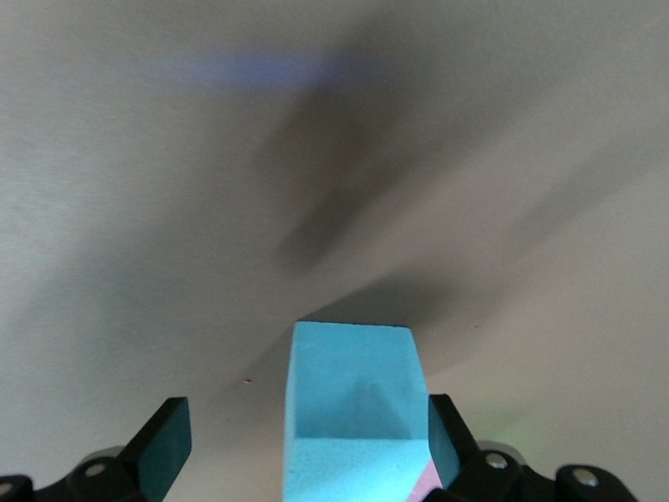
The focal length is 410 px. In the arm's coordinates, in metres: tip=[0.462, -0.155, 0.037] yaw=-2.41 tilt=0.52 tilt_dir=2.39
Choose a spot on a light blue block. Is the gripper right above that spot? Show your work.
Light blue block: pixel (356, 392)
Where the gripper would land: (310, 399)
Error right in the picture ≈ 0.019 m
Error up in the picture ≈ -0.003 m
Picture right, in the arm's axes = (cos(yaw), sin(yaw)) = (cos(-2.41), sin(-2.41)) = (-0.744, -0.668)
Picture up, in the arm's axes = (-sin(yaw), cos(yaw)) = (0.668, -0.744)
Move = error right · picture right + error up · picture up = 0.019 · (-0.744, -0.668) + (-0.003) · (0.668, -0.744) = (-0.016, -0.010) m
Target = tip + move = (0.462, -0.155) + (-0.016, -0.010) = (0.446, -0.165) m
Length of the move = √((-0.016)² + (-0.010)²) = 0.019 m
Lined up (within 0.02 m)? 0.019 < 0.02, so yes
